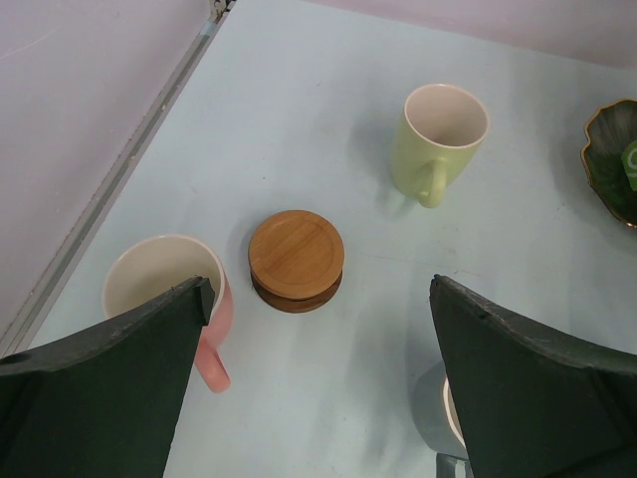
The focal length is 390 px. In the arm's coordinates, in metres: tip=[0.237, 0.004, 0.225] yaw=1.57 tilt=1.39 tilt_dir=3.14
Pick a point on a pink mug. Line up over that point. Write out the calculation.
Pink mug: at (160, 261)
Where the gripper would land: (308, 383)
Gap right in the picture: about -0.115 m
Gap up in the picture: about 0.075 m
Picture right, in the arm's axes = (cos(yaw), sin(yaw)) = (cos(1.57), sin(1.57)) = (0.001, 1.000)
Picture up, in the arm's axes = (-sin(yaw), cos(yaw)) = (-1.000, 0.001)
Move = gap right * picture right + gap up * picture up = -0.115 * (0.001, 1.000) + 0.075 * (-1.000, 0.001) = (-0.075, -0.115) m
Goal = tip + move = (0.237, 0.004) + (-0.075, -0.115) = (0.162, -0.111) m
Length of the move = sqrt((-0.075)^2 + (-0.115)^2) = 0.137 m
Lined up to begin with (within 0.02 m)? 0.137 >= 0.02, so no
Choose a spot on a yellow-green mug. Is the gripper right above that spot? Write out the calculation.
Yellow-green mug: at (443, 126)
Where the gripper would land: (308, 383)
Gap right in the picture: about 0.136 m
Gap up in the picture: about 0.243 m
Picture right, in the arm's axes = (cos(yaw), sin(yaw)) = (cos(1.57), sin(1.57)) = (0.001, 1.000)
Picture up, in the arm's axes = (-sin(yaw), cos(yaw)) = (-1.000, 0.001)
Move = gap right * picture right + gap up * picture up = 0.136 * (0.001, 1.000) + 0.243 * (-1.000, 0.001) = (-0.243, 0.136) m
Goal = tip + move = (0.237, 0.004) + (-0.243, 0.136) = (-0.006, 0.140) m
Length of the move = sqrt((-0.243)^2 + 0.136^2) = 0.278 m
Lined up (within 0.02 m)? 0.278 >= 0.02, so no
